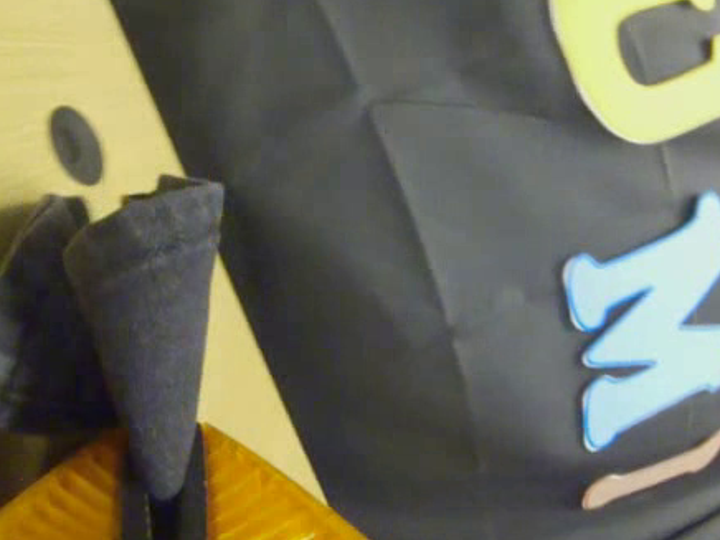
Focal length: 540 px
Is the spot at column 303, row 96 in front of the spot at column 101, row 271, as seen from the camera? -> no
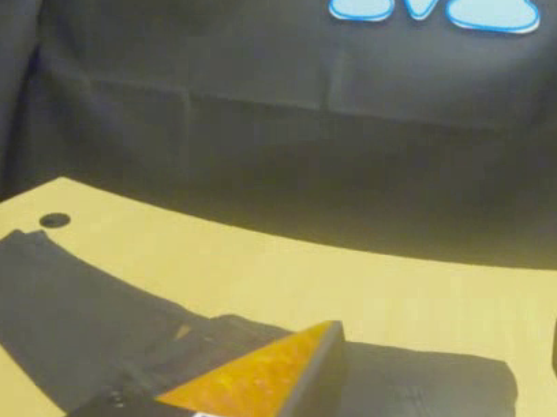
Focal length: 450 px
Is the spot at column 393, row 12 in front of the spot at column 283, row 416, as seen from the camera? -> no
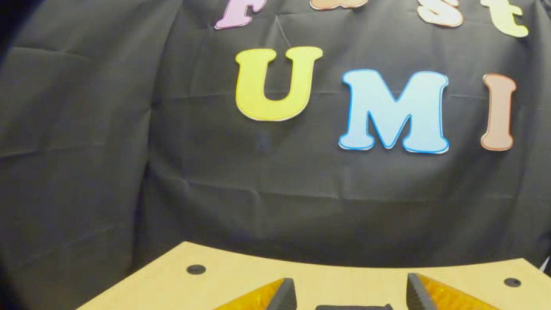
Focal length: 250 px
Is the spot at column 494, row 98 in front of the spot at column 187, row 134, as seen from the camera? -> yes
